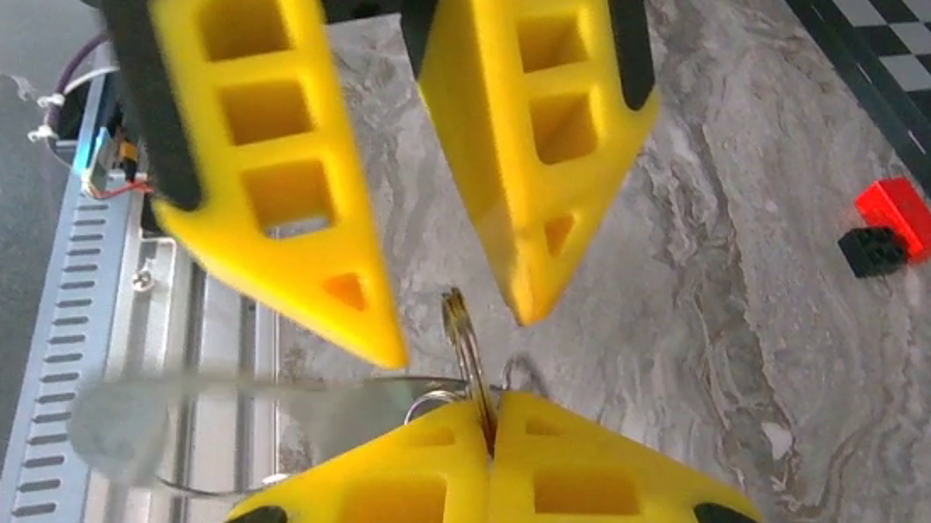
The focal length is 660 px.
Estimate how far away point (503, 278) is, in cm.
11.0
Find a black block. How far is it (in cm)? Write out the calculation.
Position in the image: (872, 249)
Edge pixels: (844, 254), (903, 248)
Size in the image = sqrt((903 - 844)**2 + (254 - 248)**2) = 59 px
Actual size ~ 4.1 cm
Distance from the camera = focal length * actual size / size in the image = 660 * 4.1 / 59 = 45.9 cm
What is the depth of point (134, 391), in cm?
35.5
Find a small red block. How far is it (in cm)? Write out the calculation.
Position in the image: (891, 202)
Edge pixels: (873, 183), (928, 258)
Size in the image = sqrt((928 - 873)**2 + (258 - 183)**2) = 93 px
Actual size ~ 6.5 cm
Distance from the camera = focal length * actual size / size in the image = 660 * 6.5 / 93 = 46.1 cm
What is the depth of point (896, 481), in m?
0.393
